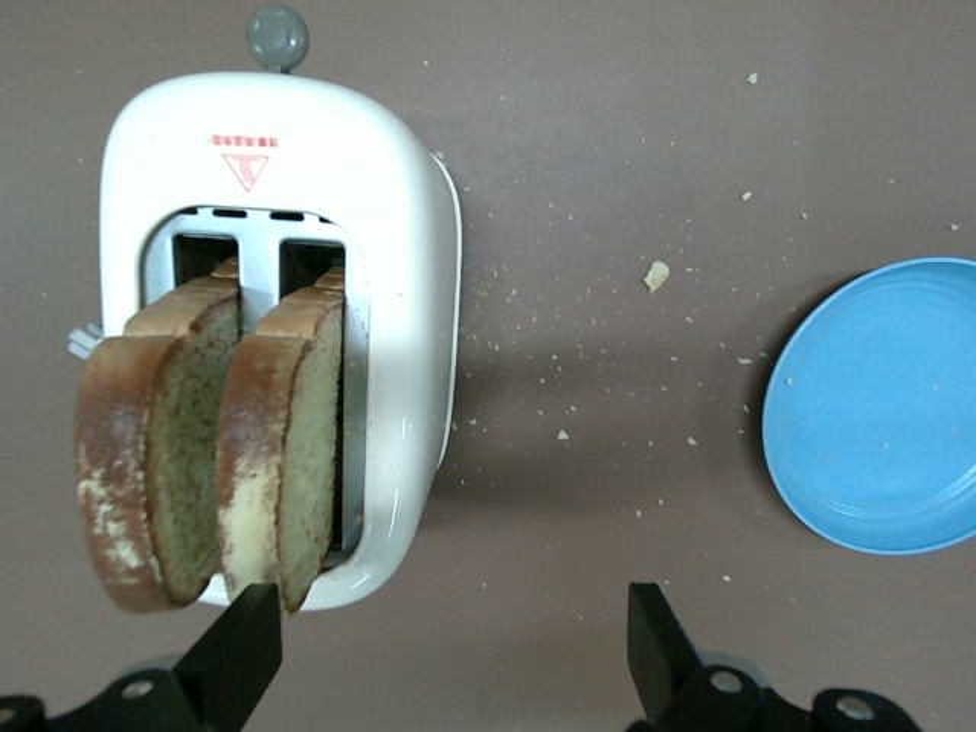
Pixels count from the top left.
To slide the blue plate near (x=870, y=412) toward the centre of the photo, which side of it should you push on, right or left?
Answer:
right
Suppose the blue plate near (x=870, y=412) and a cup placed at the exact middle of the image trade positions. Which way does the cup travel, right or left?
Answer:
right
